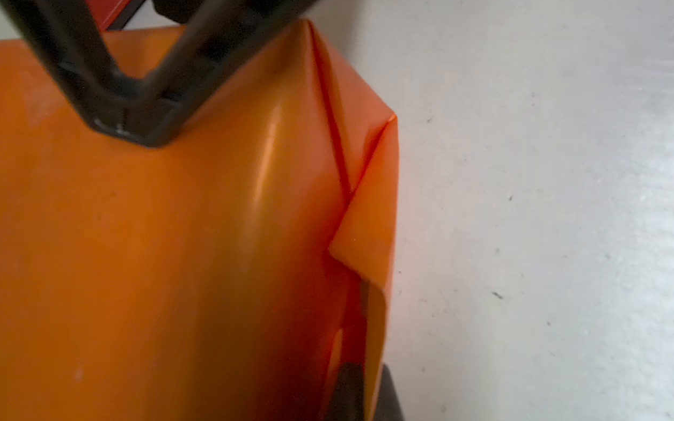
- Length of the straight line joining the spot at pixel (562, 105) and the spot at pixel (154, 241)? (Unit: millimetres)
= 138
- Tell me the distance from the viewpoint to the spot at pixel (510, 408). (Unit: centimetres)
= 12.0
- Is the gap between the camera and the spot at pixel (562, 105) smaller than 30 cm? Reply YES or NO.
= YES
